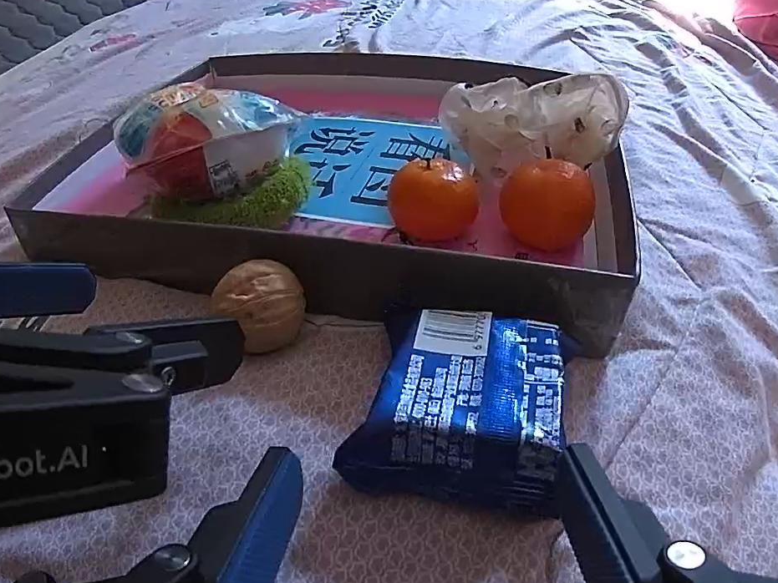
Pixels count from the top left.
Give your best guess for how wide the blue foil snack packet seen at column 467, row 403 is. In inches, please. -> The blue foil snack packet seen at column 467, row 403: about 1.9 in.
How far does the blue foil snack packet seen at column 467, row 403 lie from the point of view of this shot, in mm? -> The blue foil snack packet seen at column 467, row 403 sits about 133 mm away.
